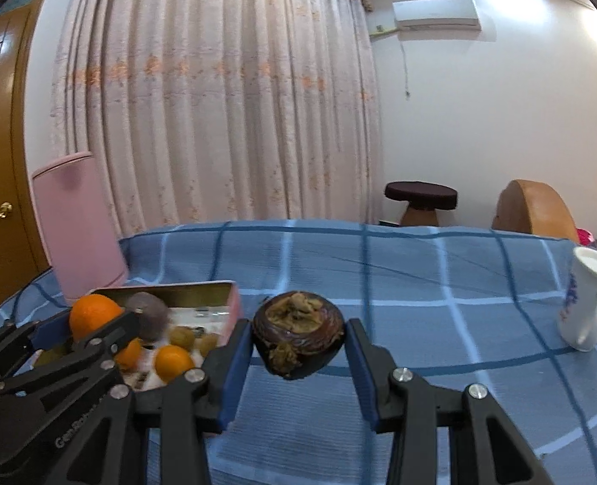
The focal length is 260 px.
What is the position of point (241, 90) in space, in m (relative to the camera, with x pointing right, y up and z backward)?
(-0.292, 0.793, -1.166)

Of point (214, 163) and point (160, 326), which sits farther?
point (214, 163)

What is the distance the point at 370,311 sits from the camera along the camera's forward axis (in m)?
0.276

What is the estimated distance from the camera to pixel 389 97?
7.058 feet

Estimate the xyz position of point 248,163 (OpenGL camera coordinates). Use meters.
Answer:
(-0.266, 0.427, -1.342)

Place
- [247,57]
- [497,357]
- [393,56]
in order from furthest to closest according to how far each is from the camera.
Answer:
[393,56] > [247,57] > [497,357]

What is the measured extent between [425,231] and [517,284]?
0.531ft

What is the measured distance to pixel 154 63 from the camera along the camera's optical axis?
77.2 cm

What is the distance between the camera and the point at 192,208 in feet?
3.723

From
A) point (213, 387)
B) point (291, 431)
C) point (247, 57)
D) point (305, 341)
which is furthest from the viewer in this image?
point (247, 57)

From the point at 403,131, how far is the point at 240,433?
2.627 meters

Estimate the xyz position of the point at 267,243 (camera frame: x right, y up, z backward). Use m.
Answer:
(-0.043, -0.001, -0.362)

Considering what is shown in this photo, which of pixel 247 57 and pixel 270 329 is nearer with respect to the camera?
pixel 270 329

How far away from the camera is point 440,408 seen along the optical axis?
2.28 inches

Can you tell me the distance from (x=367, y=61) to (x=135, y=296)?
2554 mm

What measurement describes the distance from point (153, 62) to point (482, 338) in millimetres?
1298

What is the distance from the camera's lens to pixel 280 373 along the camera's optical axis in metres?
0.102

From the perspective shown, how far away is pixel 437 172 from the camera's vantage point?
2.168 m

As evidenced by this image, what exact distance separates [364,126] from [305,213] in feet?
3.447

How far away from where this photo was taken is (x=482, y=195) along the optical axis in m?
1.953

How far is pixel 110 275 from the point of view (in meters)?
0.337

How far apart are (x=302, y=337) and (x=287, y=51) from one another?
1.664 meters

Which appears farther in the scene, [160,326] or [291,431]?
[160,326]
